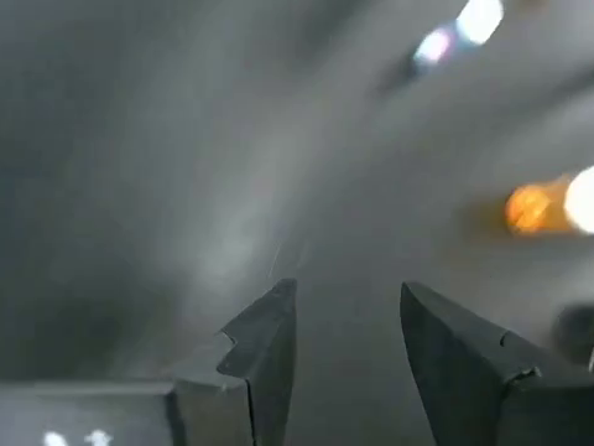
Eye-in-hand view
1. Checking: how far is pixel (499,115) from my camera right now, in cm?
Looks like 35.3 cm.
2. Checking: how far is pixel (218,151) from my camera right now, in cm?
Looks like 25.3 cm.
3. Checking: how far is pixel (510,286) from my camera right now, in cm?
Looks like 34.6 cm.
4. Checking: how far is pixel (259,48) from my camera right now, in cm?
Looks like 26.7 cm.
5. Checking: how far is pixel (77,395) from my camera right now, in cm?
Looks like 3.5 cm.
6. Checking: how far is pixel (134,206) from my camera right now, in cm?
Looks like 23.2 cm.
